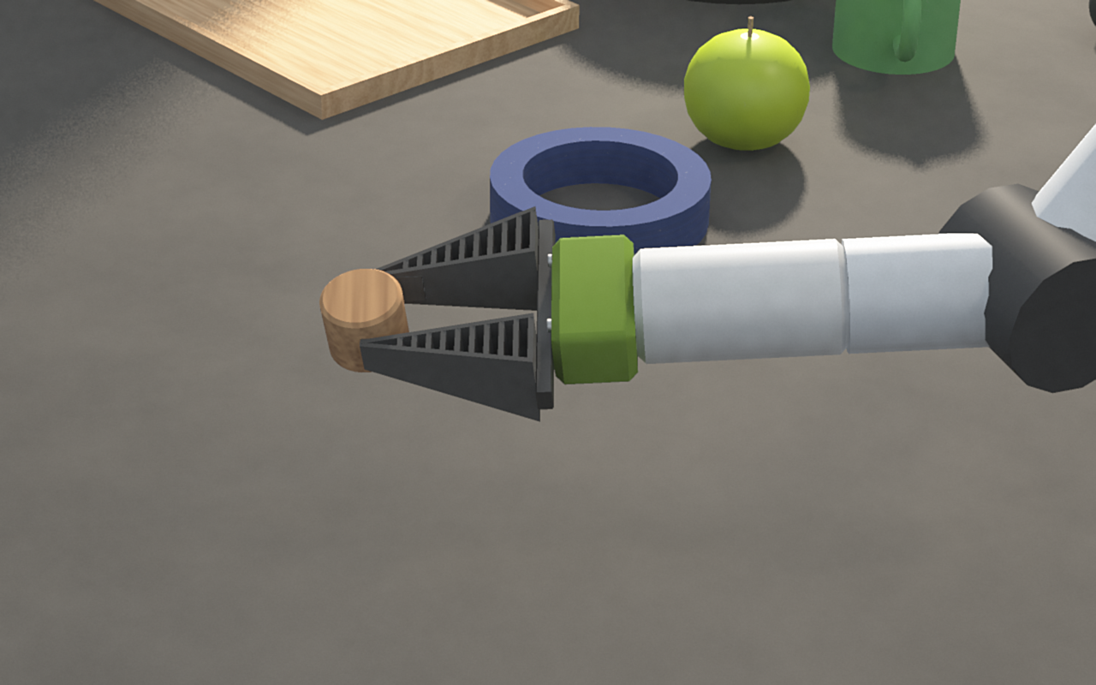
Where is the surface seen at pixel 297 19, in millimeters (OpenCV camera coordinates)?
(-146, -189, 1306)

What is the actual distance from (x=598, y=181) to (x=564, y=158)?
0.023 m

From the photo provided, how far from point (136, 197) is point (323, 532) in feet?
1.006

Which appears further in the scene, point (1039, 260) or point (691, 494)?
point (691, 494)

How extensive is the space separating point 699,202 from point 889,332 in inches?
10.37

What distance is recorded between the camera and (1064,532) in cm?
87.9

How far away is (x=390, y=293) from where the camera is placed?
83.6 cm

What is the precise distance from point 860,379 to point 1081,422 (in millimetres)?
95

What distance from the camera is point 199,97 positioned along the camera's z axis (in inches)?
47.99

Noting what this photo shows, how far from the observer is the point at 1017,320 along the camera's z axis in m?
0.794

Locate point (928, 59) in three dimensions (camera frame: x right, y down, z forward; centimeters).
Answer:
(21.3, -15.8, 125.3)

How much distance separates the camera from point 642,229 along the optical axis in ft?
3.440

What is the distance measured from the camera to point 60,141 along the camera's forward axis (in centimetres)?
117.0

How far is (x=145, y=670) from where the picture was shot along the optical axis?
31.52 inches

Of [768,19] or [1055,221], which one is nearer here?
[1055,221]

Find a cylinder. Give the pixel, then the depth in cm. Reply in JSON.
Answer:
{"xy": [360, 312], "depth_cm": 83.0}

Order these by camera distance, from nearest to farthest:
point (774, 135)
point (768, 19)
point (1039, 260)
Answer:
point (1039, 260)
point (774, 135)
point (768, 19)

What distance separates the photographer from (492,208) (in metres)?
1.084
